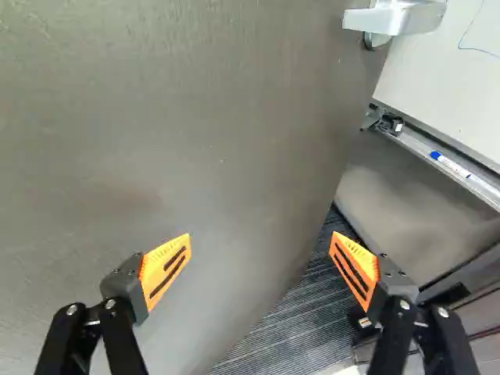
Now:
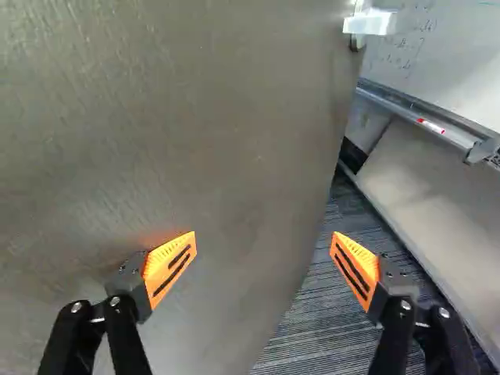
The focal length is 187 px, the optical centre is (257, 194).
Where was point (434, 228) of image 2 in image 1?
[358, 191]
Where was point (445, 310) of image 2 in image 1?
on the gripper
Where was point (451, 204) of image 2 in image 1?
[367, 169]
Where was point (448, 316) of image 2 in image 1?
on the gripper
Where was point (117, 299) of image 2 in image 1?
on the gripper
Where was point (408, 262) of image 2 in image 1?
[342, 221]
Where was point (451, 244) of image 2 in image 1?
[369, 202]
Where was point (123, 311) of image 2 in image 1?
on the gripper
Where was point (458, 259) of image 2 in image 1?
[374, 213]
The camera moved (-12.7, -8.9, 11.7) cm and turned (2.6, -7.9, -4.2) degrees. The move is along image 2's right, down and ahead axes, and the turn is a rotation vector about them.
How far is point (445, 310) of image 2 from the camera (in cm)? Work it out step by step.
In image 1: it moves with the camera, so can't triangulate
Estimated depth ≈ 9.9 cm
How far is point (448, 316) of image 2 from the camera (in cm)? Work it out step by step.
In image 1: it moves with the camera, so can't triangulate
Estimated depth ≈ 9.5 cm
